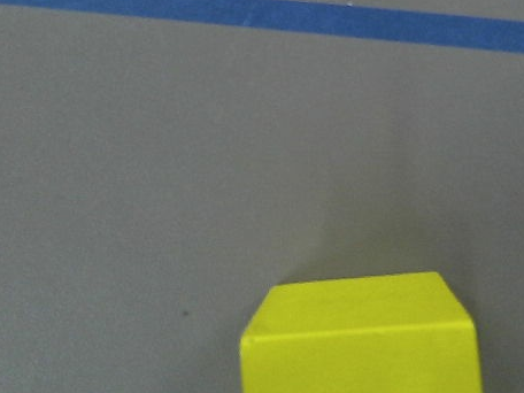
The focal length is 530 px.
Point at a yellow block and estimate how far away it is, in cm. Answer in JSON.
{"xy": [380, 333], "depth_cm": 11.3}
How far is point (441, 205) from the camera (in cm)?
16.3
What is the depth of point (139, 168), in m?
0.167
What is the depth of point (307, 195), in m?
0.165
